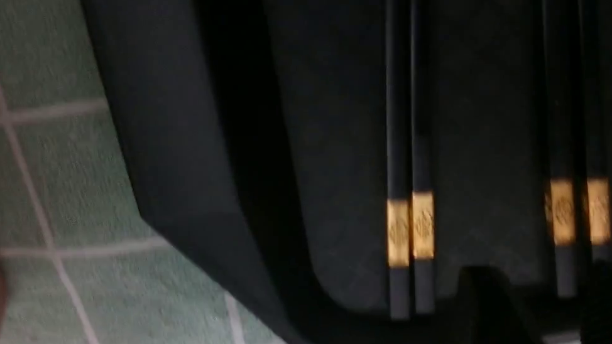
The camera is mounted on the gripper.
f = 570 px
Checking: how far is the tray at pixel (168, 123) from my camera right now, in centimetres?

12.5cm

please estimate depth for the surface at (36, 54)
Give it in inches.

6.1in

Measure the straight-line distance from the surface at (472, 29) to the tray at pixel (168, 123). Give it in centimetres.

8.7cm

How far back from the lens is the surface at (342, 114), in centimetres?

16.1cm

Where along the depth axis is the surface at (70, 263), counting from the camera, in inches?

6.9in

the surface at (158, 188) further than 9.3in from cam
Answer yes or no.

no

